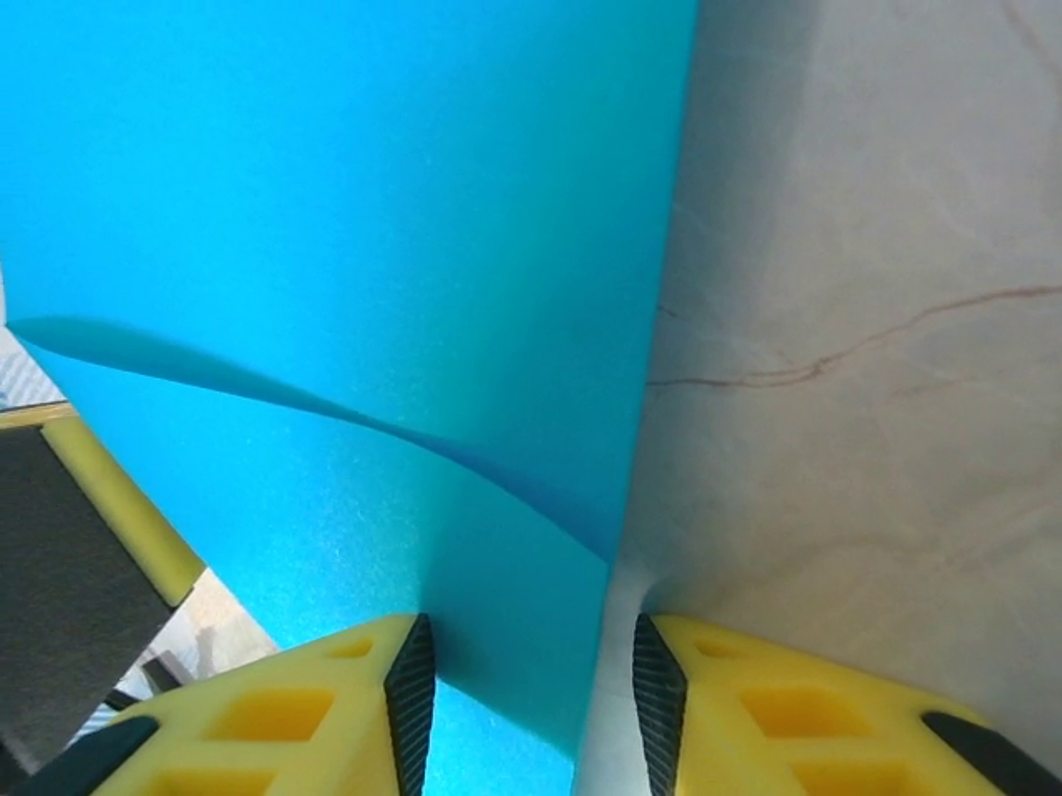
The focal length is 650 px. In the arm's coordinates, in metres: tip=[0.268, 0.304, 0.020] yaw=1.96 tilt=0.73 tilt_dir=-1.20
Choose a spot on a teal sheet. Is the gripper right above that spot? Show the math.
Teal sheet: pixel (334, 249)
Going straight down, the gripper lands at: (533, 646)
Error right in the picture ≈ -0.025 m
Error up in the picture ≈ 0.055 m
Picture right, in the arm's axes = (cos(yaw), sin(yaw)) = (cos(1.96), sin(1.96)) = (-0.379, 0.925)
Picture up, in the arm's axes = (-sin(yaw), cos(yaw)) = (-0.925, -0.379)
Move = error right · picture right + error up · picture up = -0.025 · (-0.379, 0.925) + 0.055 · (-0.925, -0.379) = (-0.041, -0.044) m
Goal = tip + move = (0.268, 0.304) + (-0.041, -0.044) = (0.227, 0.260) m
Distance to move = √((-0.041)² + (-0.044)²) = 0.060 m
Lined up (within 0.02 m)? 0.060 ≥ 0.02, so no
